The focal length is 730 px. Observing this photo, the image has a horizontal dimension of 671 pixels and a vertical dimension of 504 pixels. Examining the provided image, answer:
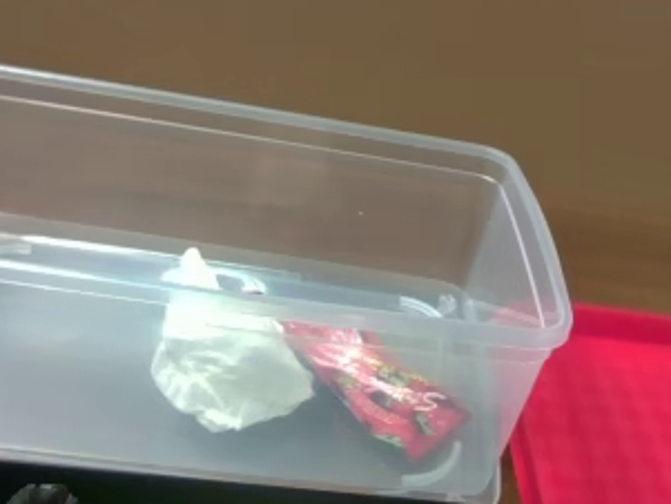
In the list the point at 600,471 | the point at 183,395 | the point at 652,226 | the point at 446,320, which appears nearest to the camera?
the point at 446,320

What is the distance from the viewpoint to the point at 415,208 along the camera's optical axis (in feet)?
1.39

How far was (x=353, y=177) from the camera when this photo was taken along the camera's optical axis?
1.364ft

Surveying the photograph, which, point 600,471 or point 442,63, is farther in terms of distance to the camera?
point 442,63

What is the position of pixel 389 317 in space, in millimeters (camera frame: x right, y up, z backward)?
(19, -23, -252)

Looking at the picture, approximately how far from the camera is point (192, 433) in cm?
29.4

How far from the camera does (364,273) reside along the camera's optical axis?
449mm

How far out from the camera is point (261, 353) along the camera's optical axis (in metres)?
0.27

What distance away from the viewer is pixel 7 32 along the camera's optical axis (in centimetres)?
58.9

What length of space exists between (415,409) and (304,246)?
186 mm

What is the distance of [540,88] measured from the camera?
1.900 ft

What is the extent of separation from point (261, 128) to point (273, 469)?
0.19 meters

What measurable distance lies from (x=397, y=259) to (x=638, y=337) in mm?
161

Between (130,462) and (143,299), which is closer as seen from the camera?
(143,299)

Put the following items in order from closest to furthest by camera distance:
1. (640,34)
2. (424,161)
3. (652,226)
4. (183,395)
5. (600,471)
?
(183,395) → (600,471) → (424,161) → (640,34) → (652,226)

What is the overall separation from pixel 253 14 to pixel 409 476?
15.62 inches

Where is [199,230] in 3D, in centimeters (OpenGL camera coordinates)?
(-7.8, 1.2, -44.5)

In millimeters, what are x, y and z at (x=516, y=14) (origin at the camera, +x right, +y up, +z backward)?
(141, 185, -552)

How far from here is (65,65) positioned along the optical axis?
0.60 metres

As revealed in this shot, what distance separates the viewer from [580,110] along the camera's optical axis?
58.6 cm

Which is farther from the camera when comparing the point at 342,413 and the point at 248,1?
the point at 248,1

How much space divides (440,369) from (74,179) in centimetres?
26.2

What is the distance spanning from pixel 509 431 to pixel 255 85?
395 mm
